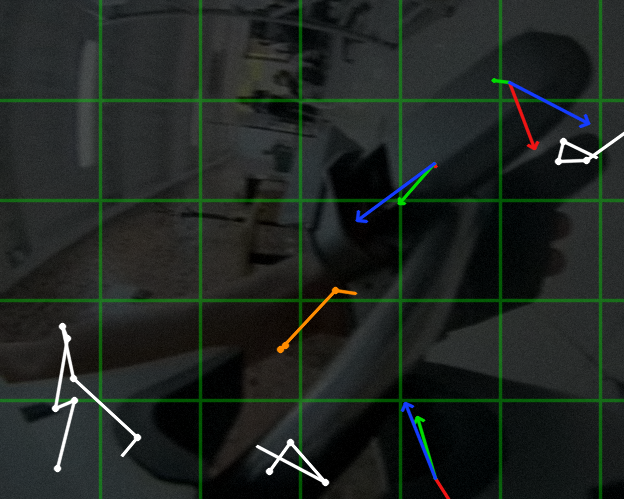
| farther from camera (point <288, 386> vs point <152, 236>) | Point <152, 236>. |
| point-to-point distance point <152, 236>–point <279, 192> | 1.51 meters. |
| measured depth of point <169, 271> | 1.63 meters. |
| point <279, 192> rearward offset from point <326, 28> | 1.71 meters. |
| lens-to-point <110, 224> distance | 2.09 meters. |
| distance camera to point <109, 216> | 2.18 meters. |
